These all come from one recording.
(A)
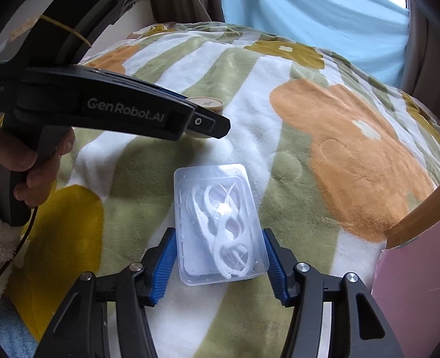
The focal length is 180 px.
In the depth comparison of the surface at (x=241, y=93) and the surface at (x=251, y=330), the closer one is the surface at (x=251, y=330).
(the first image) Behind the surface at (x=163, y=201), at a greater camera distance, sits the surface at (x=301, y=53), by 25 centimeters.
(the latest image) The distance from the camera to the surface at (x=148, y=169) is 15 centimeters.
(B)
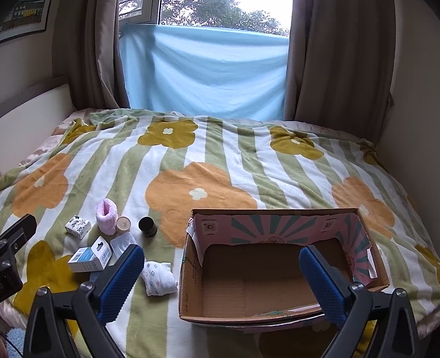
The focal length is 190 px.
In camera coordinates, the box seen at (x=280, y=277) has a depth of 29 centimeters.
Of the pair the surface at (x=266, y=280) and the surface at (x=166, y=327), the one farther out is the surface at (x=266, y=280).
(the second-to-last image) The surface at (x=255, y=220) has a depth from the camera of 11 centimeters.
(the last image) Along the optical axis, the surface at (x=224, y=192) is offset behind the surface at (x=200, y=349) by 29 centimeters.
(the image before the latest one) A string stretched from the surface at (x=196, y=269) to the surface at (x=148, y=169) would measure 10 centimeters.
